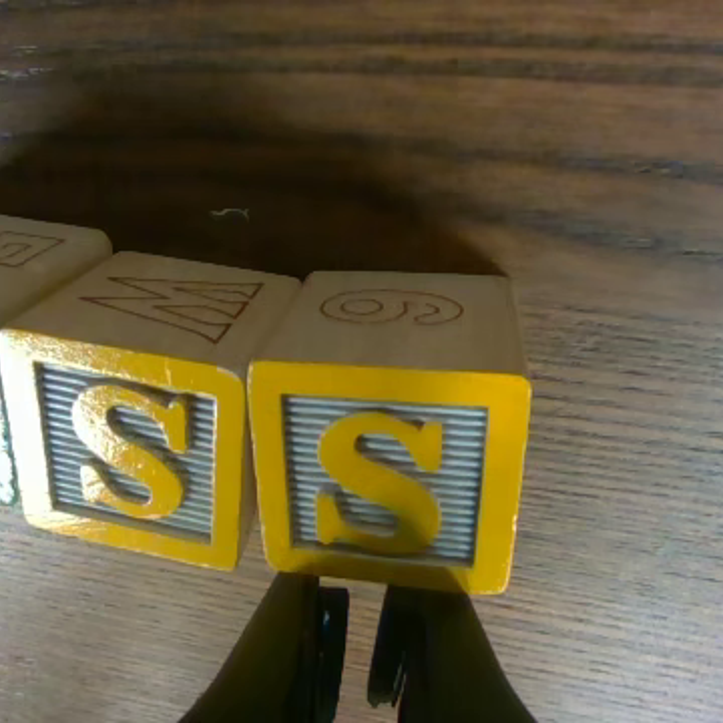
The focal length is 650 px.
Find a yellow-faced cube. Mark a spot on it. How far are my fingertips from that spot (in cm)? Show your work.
Where the fingertips would meet: pixel (322, 599), depth ≈ 9.5 cm
Yellow-faced cube: pixel (390, 384), depth ≈ 6.8 cm
Forward = object depth − fingertip depth = 6.8 − 9.5 = -2.7 cm
Right of the fingertips ≈ 0.7 cm
Down from the fingertips ≈ -3.2 cm
Straight-line distance = √(forward² + right² + down²) = √((-2.7)² + 0.7² + (-3.2)²) = 4.2 cm
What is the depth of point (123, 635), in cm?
14.3
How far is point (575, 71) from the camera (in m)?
0.078
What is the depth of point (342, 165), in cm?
8.8
